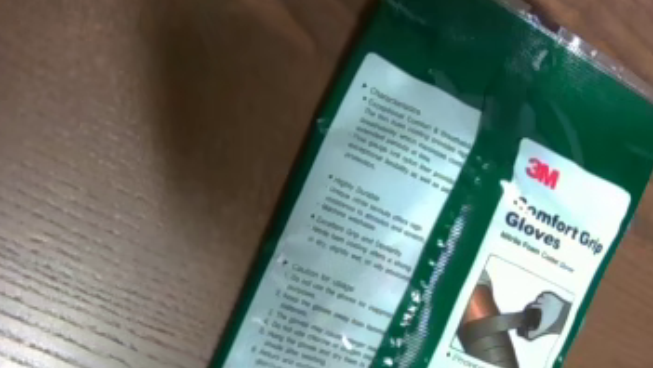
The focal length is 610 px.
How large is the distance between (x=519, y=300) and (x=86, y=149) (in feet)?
0.55

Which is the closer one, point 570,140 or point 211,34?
point 211,34

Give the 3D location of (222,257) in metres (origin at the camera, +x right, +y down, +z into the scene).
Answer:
(-0.036, 0.026, 0.218)

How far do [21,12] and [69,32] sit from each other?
15mm

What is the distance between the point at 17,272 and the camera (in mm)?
203

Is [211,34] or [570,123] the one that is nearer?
[211,34]

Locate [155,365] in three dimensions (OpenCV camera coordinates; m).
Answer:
(-0.059, 0.063, 0.215)

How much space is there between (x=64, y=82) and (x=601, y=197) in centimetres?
20.7

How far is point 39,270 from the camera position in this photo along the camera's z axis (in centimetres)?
20.5

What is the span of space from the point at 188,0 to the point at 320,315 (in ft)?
0.39

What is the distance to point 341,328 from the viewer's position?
0.723 feet

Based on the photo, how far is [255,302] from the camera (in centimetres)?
21.6

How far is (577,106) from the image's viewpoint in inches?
9.54

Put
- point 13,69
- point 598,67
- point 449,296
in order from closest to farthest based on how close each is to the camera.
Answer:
point 13,69, point 449,296, point 598,67

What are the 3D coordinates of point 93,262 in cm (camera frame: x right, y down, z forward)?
(-7.7, 2.6, 20.8)

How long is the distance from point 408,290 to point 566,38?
124mm

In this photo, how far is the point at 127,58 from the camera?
8.12 inches

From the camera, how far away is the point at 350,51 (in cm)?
22.4

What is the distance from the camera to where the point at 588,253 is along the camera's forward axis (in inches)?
9.57

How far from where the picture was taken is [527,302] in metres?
0.23

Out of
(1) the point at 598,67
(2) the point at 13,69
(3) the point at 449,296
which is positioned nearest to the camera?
(2) the point at 13,69

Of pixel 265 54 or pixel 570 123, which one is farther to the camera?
pixel 570 123

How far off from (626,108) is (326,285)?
0.493 ft
